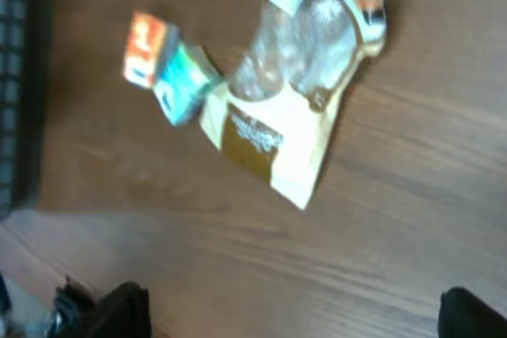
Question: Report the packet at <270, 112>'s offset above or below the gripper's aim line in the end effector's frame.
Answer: 8.1 cm down

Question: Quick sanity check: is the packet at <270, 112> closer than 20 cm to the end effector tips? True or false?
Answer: false

